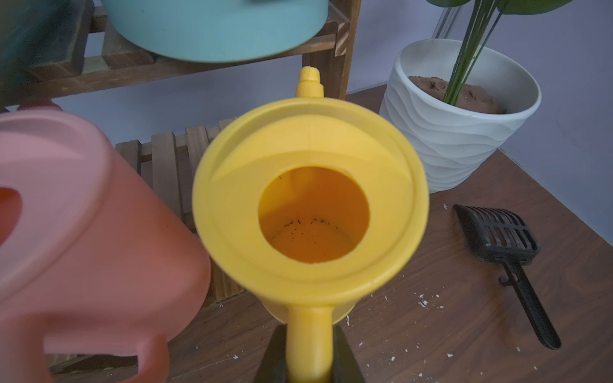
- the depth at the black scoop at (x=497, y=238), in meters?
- 0.339 m
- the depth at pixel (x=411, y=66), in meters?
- 0.366 m
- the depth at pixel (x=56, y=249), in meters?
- 0.074 m
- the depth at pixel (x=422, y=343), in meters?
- 0.306 m
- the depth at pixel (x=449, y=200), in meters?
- 0.438 m
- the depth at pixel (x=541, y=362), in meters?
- 0.299 m
